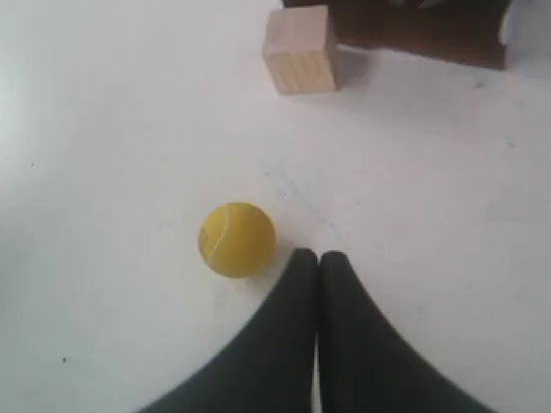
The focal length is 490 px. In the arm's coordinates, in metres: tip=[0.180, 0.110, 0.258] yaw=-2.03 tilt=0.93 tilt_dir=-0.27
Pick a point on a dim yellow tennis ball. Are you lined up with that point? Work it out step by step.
Dim yellow tennis ball: at (236, 240)
Spot straight below the gripper: (399, 397)
Error right in the picture ≈ -0.105 m
Error up in the picture ≈ 0.098 m
Picture right, in the arm's axes = (cos(yaw), sin(yaw)) = (cos(-2.03), sin(-2.03)) = (-0.443, -0.896)
Picture up, in the arm's axes = (-sin(yaw), cos(yaw)) = (0.896, -0.443)
Move = error right × picture right + error up × picture up = -0.105 × (-0.443, -0.896) + 0.098 × (0.896, -0.443) = (0.134, 0.051) m
Goal = tip + move = (0.180, 0.110) + (0.134, 0.051) = (0.314, 0.161) m
Length of the move = √(0.134² + 0.051²) = 0.143 m
Lined up (within 0.02 m)? 0.143 ≥ 0.02, so no
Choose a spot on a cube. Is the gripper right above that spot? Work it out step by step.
Cube: at (301, 50)
Spot straight below the gripper: (399, 397)
Error right in the picture ≈ -0.063 m
Error up in the picture ≈ 0.277 m
Picture right, in the arm's axes = (cos(yaw), sin(yaw)) = (cos(-2.03), sin(-2.03)) = (-0.443, -0.896)
Picture up, in the arm's axes = (-sin(yaw), cos(yaw)) = (0.896, -0.443)
Move = error right × picture right + error up × picture up = -0.063 × (-0.443, -0.896) + 0.277 × (0.896, -0.443) = (0.276, -0.066) m
Goal = tip + move = (0.180, 0.110) + (0.276, -0.066) = (0.456, 0.044) m
Length of the move = √(0.276² + (-0.066)²) = 0.284 m
Lined up (within 0.02 m)? 0.284 ≥ 0.02, so no
